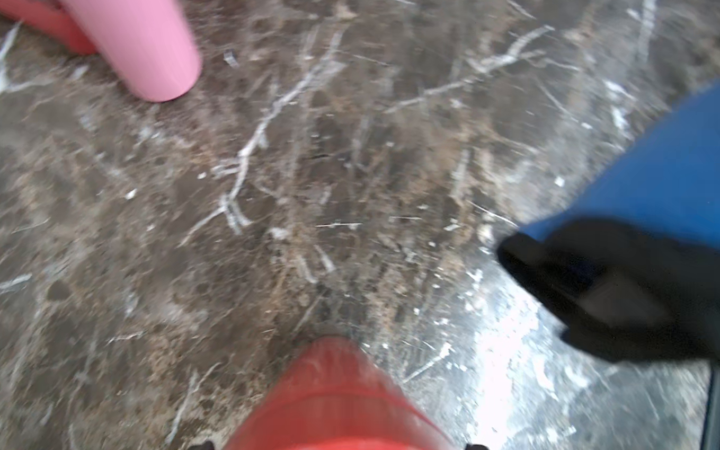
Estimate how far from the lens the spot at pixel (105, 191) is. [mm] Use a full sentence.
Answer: The distance between the lens and the spot at pixel (105, 191) is 275 mm.
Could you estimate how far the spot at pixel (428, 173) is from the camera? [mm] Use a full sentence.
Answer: The camera sees the spot at pixel (428, 173) at a depth of 303 mm.
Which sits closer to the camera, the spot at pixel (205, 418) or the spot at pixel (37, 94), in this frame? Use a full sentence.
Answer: The nearer to the camera, of the spot at pixel (205, 418) and the spot at pixel (37, 94), is the spot at pixel (205, 418).
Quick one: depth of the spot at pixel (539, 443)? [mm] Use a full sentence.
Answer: The spot at pixel (539, 443) has a depth from the camera of 253 mm.
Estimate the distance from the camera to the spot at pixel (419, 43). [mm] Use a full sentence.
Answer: The estimated depth of the spot at pixel (419, 43) from the camera is 337 mm.
